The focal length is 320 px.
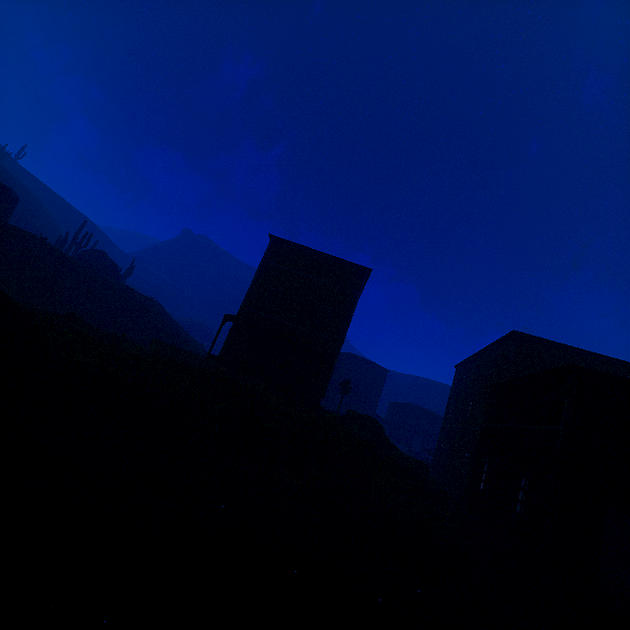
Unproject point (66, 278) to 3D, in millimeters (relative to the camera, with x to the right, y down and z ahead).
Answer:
(-22168, -3292, 28094)

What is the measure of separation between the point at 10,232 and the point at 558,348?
40818mm

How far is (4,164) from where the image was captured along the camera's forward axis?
63719 millimetres

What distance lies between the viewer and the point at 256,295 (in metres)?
23.7

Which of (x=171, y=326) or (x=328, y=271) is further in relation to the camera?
(x=171, y=326)

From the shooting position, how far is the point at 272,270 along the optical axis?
2425 centimetres

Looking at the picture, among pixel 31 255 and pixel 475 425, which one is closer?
pixel 475 425

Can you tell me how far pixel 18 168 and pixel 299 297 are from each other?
8206 centimetres

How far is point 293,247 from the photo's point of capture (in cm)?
2475

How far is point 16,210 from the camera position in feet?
161

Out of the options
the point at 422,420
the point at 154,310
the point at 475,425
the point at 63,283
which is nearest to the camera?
the point at 475,425

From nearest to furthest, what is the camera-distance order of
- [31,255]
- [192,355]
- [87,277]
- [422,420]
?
[192,355]
[31,255]
[87,277]
[422,420]

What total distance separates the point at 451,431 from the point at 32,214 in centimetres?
6921

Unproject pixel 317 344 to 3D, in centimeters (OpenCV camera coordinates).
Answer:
(18, 210, 2283)

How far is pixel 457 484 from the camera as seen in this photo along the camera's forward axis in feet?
70.8

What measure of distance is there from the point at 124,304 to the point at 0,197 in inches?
630

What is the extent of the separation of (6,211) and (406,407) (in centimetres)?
5648

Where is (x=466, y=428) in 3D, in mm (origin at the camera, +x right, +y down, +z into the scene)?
(11235, 8454, 23422)

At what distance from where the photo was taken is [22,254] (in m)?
24.9

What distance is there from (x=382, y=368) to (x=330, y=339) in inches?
1181

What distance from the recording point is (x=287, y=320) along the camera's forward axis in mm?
23266

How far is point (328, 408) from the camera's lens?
158ft
